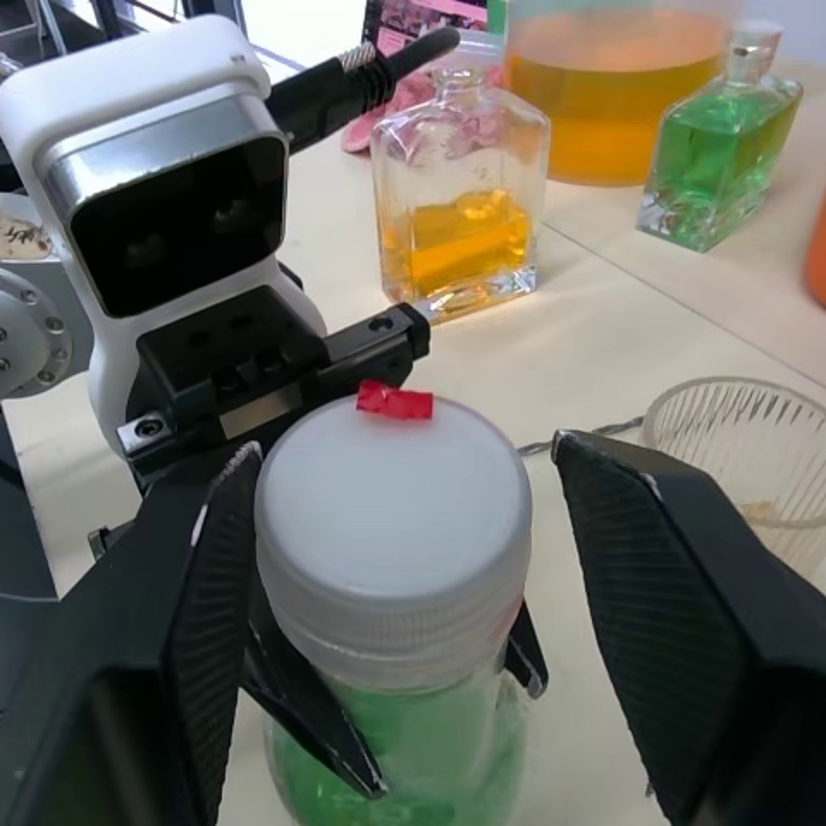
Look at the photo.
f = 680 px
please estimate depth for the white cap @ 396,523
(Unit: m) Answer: 0.096
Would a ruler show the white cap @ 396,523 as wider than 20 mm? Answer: Yes.
